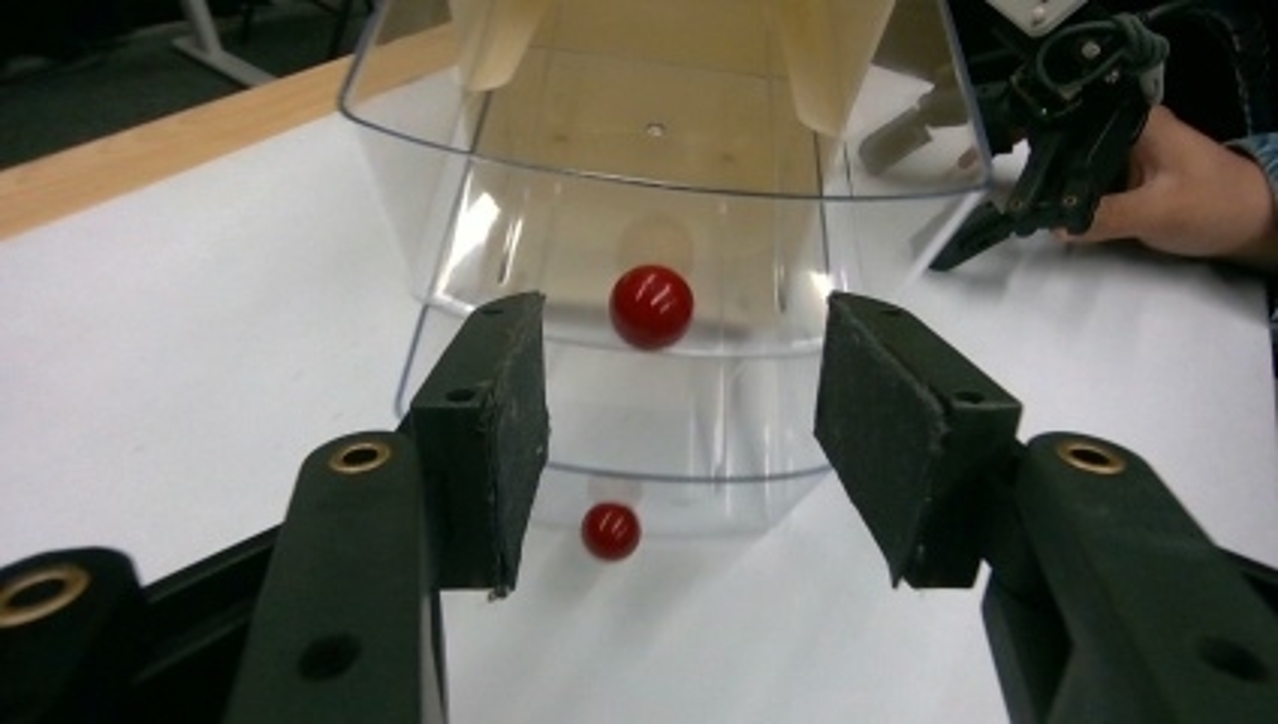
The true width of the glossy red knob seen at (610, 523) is 0.016 m.
